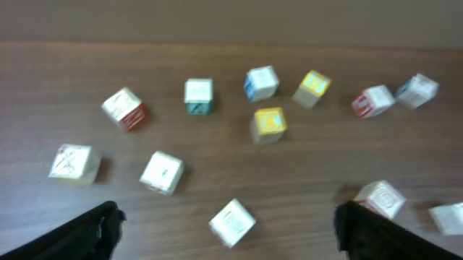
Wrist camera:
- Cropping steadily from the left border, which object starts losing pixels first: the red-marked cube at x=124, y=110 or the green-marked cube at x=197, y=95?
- The red-marked cube
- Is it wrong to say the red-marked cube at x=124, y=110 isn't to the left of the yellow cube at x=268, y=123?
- Yes
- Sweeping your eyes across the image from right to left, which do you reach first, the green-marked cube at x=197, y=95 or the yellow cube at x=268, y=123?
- The yellow cube
